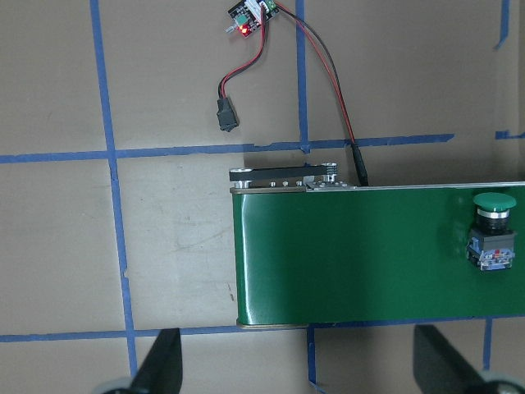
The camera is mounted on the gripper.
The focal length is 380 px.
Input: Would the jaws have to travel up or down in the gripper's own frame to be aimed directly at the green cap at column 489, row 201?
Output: Up.
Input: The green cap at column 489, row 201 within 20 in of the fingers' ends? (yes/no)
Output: Yes.
